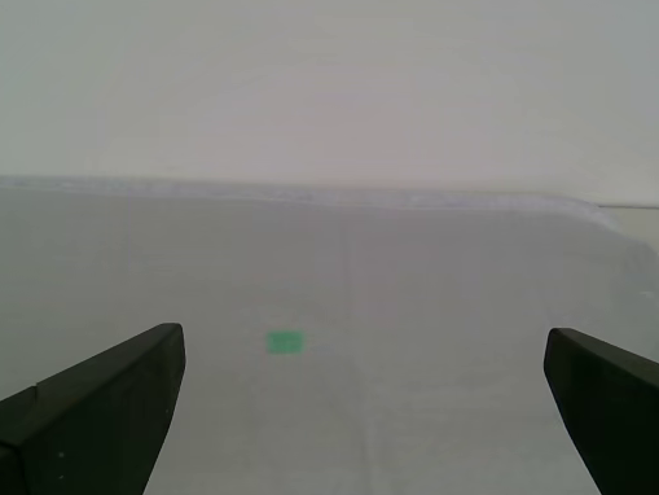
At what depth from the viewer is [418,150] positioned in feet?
1.689

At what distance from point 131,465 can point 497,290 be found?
0.417m

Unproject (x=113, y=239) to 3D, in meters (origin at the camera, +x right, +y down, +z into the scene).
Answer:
(-0.192, -0.007, 0.441)

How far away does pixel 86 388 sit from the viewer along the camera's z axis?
7.2 centimetres

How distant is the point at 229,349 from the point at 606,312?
0.336m

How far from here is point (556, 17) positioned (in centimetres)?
43.2

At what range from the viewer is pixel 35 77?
438 millimetres

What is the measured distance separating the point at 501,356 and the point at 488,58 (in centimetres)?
26.4

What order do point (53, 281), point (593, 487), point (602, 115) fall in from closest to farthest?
point (593, 487) < point (53, 281) < point (602, 115)

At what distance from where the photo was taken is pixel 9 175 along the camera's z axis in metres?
0.487

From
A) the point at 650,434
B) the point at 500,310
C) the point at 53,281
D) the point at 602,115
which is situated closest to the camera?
the point at 650,434

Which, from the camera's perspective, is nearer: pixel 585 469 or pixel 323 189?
pixel 585 469

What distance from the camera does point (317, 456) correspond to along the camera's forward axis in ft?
1.077

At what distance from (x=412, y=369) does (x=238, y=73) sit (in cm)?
29.6

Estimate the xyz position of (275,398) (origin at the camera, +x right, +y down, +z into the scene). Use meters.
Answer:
(-0.039, 0.107, 0.354)

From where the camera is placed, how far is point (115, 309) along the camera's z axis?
0.389 m

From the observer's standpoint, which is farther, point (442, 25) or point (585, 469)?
point (442, 25)

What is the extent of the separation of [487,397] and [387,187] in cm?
24.8

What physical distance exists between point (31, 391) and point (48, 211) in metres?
0.444

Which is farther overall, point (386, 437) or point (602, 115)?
point (602, 115)

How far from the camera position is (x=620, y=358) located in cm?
8.8

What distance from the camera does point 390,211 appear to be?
516 mm

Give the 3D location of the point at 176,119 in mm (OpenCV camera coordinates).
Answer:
(-145, -121, 472)
